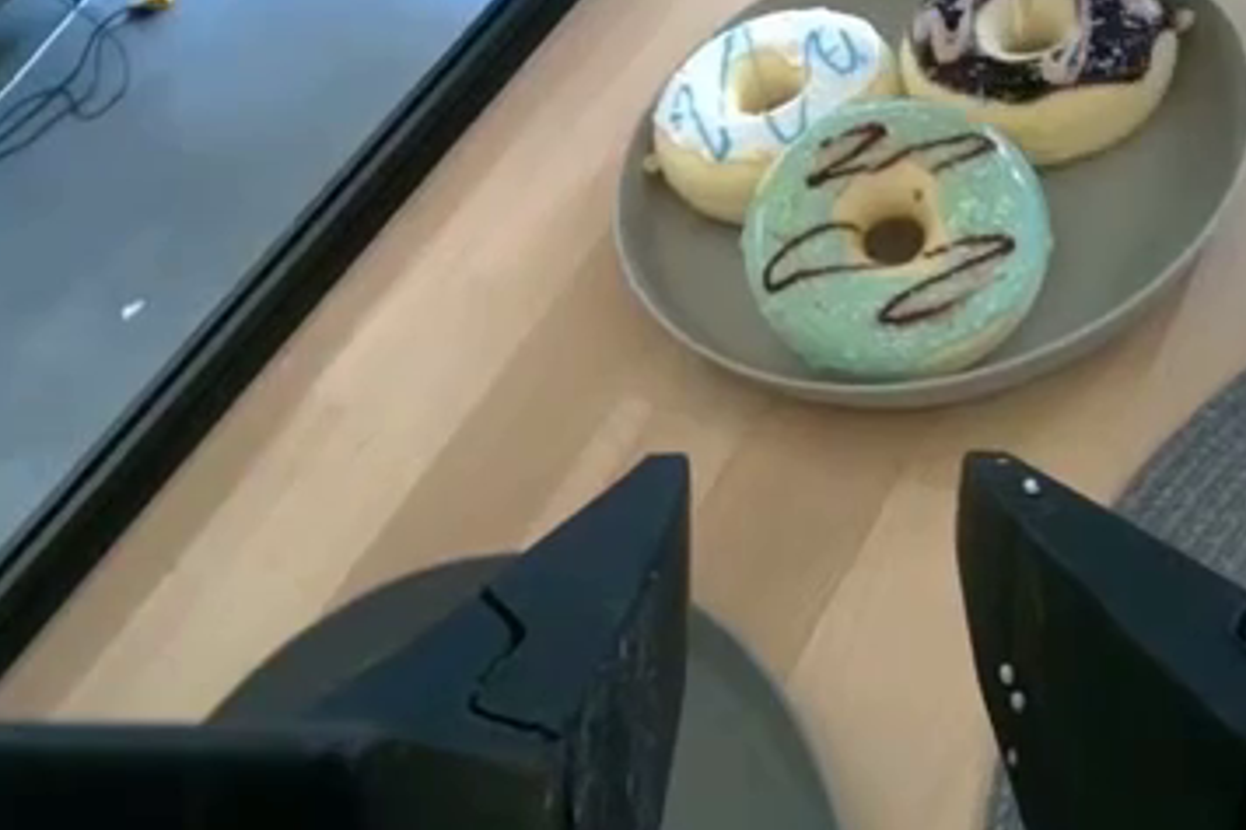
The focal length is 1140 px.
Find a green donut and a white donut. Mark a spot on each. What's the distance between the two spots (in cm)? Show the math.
Green donut: pixel (901, 222), depth ≈ 31.9 cm
White donut: pixel (799, 61), depth ≈ 37.1 cm
Offset in the image plane ≈ 6.2 cm
Depth offset = 37.1 − 31.9 = 5.2 cm
Straight-line distance = √(offset in the image plane² + depth offset²) = √(6.2² + 5.2²) = 8.1 cm
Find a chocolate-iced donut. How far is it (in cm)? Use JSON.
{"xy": [1041, 43], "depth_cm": 34.5}
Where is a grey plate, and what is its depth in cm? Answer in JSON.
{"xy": [1142, 197], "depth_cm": 32.0}
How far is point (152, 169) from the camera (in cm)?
232.5
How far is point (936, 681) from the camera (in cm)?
26.1
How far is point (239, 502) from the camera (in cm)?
37.5
